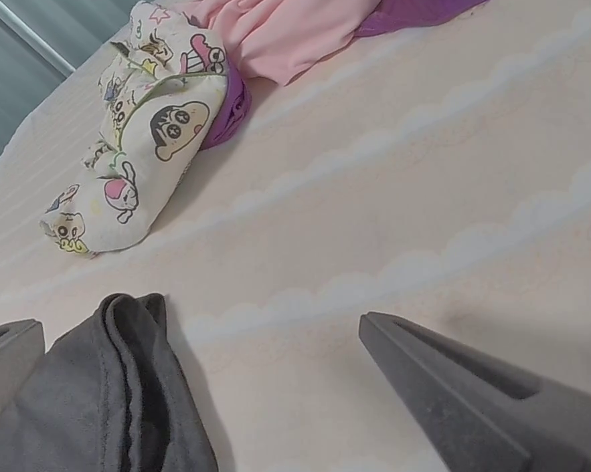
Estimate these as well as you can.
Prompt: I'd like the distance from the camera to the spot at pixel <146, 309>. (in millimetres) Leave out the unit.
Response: 210

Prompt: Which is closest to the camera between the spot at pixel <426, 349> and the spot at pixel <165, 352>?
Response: spot at pixel <426, 349>

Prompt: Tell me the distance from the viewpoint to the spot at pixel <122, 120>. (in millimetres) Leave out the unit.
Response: 235

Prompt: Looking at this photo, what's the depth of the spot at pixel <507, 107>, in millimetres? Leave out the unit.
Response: 160

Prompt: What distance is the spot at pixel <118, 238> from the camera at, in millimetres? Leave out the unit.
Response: 255

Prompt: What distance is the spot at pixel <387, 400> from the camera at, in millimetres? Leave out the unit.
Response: 135

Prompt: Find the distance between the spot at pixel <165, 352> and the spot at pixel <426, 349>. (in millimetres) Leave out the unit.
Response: 144

